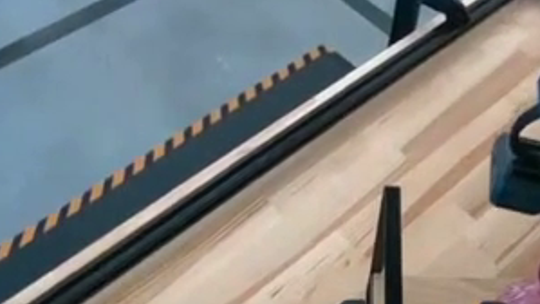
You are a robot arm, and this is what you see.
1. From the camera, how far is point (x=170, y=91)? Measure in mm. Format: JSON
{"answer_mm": 1875}
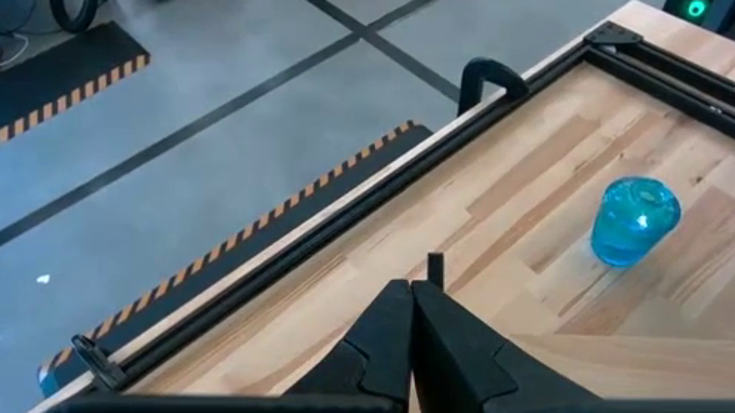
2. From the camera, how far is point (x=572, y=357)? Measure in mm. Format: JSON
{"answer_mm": 415}
